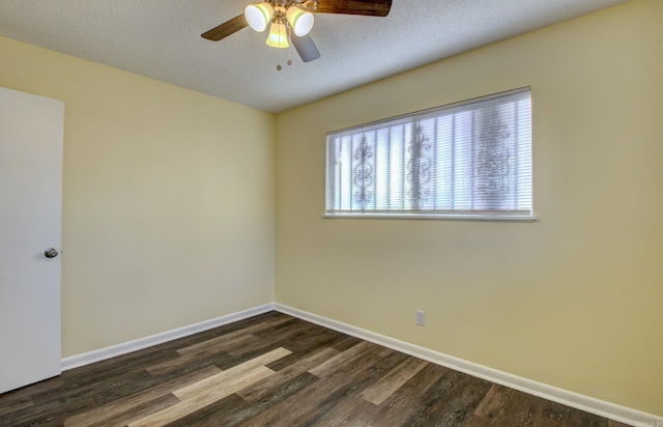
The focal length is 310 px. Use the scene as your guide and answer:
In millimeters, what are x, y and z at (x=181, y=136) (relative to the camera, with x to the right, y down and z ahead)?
(-1525, -786, 3203)

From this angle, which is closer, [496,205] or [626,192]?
[626,192]

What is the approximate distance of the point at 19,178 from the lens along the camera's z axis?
2244mm

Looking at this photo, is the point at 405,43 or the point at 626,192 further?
the point at 405,43

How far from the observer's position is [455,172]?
2549 millimetres

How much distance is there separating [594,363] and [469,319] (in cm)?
76

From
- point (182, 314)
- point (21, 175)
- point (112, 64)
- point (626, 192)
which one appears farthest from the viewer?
point (182, 314)

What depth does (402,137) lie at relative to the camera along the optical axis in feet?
9.46

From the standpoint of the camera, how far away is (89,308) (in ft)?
8.65

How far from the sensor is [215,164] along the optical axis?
3.49 meters

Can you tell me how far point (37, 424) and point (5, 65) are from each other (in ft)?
8.00

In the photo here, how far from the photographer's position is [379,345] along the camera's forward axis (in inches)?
117

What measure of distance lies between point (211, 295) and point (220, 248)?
527mm

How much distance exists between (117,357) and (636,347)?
3811mm

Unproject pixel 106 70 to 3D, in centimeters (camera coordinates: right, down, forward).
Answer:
(-194, -123, 271)

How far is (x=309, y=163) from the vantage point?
12.2ft

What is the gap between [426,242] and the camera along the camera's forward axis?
271 cm

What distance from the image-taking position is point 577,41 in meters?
2.04

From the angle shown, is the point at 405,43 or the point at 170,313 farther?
the point at 170,313

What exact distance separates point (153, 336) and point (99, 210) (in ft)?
4.16

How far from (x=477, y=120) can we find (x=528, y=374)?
189 cm

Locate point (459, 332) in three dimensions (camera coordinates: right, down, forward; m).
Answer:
(1.03, 0.95, 2.53)

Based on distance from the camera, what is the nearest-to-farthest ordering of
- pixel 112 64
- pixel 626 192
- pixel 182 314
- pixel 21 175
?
pixel 626 192 → pixel 21 175 → pixel 112 64 → pixel 182 314
